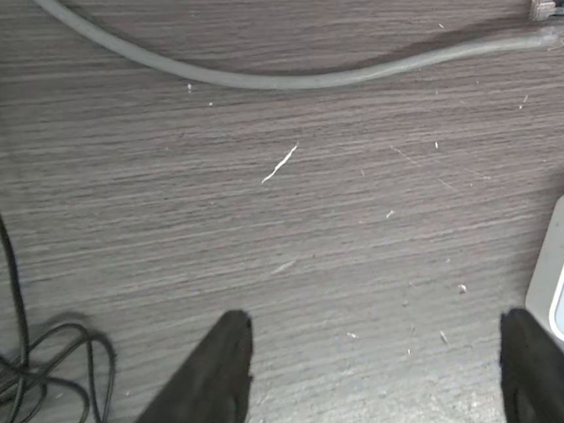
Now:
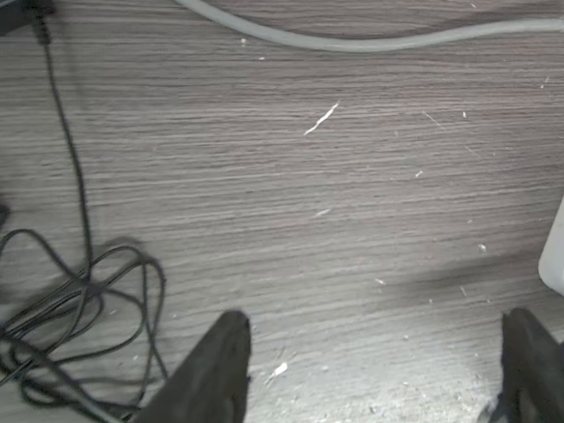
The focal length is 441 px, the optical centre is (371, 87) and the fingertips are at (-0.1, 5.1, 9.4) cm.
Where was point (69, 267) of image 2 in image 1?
[3, 354]
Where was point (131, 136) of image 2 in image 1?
[70, 202]
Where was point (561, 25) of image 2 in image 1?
[536, 42]
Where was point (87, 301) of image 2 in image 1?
[26, 388]
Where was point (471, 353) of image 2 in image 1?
[456, 403]
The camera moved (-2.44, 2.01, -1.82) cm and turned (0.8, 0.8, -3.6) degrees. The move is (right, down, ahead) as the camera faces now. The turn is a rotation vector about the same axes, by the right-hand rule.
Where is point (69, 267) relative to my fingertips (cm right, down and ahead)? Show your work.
Same point in image 1: (3, 354)
Lens distortion: small
With the camera's turn undone = (3, 354) rotated by (-0.8, -0.8, 3.6) degrees = (-27, 341)
Disparity in x = -27 - 69 = -96 px
Pixels from centre = -27 - 371 = -398 px
Depth = (focal length * move right - pixels from centre * move ahead) / disparity = (441 * (-2.44) - (-398) * (-1.82)) / (-96) = (-1076.04 - 724.36) / (-96) = -1800.4 / (-96) = 18.8 cm
Right of the camera: about -13.0 cm
Down from the camera: about 7.2 cm
Offset = (right, down, depth) - fingertips = (-13.0, 7.2, 18.8) - (-0.1, 5.1, 9.4) = (-12.9, 2.1, 9.4) cm
Between the fingers? no
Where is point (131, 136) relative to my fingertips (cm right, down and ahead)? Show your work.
Same point in image 1: (70, 202)
Lens distortion: small
With the camera's turn undone = (70, 202) rotated by (-0.8, -0.8, 3.6) degrees = (53, 190)
Disparity in x = 53 - 131 = -78 px
Pixels from centre = 53 - 371 = -318 px
Depth = (focal length * move right - pixels from centre * move ahead) / disparity = (441 * (-2.44) - (-318) * (-1.82)) / (-78) = (-1076.04 - 578.76) / (-78) = -1654.8 / (-78) = 21.2 cm
Right of the camera = (x - centre x) * depth / focal length = (131 - 371) * 21.2 / 441 = -11.5 cm
Down from the camera = (y - centre y) * depth / focal length = (136 - 87) * 21.2 / 441 = 2.4 cm
Offset = (right, down, depth) - fingertips = (-11.5, 2.4, 21.2) - (-0.1, 5.1, 9.4) = (-11.4, -2.7, 11.8) cm
Between the fingers? no
